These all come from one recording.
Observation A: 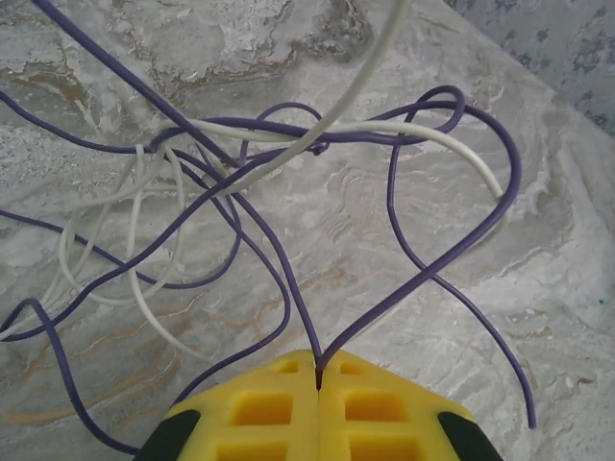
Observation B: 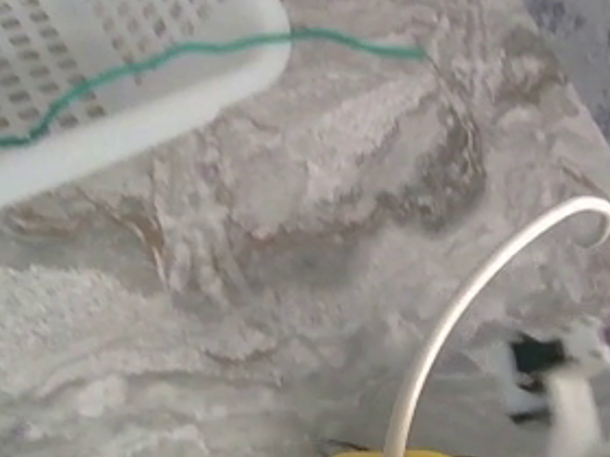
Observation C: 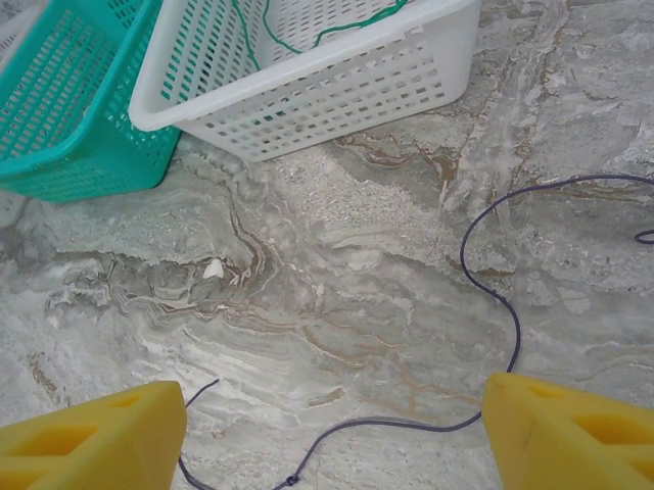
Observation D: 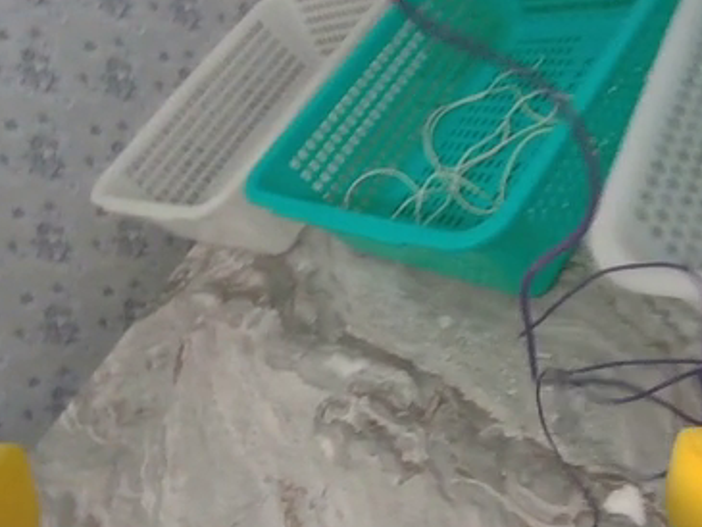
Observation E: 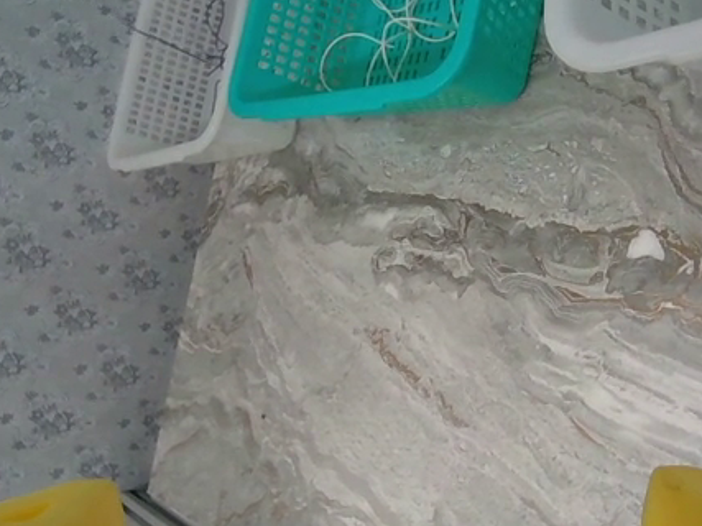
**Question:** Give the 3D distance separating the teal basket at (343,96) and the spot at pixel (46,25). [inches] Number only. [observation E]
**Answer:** 17.8

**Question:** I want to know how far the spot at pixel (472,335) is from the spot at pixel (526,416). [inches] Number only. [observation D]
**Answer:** 3.0

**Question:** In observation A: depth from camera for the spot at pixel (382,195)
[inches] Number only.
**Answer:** 8.8

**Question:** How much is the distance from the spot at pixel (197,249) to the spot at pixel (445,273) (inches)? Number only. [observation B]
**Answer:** 6.3

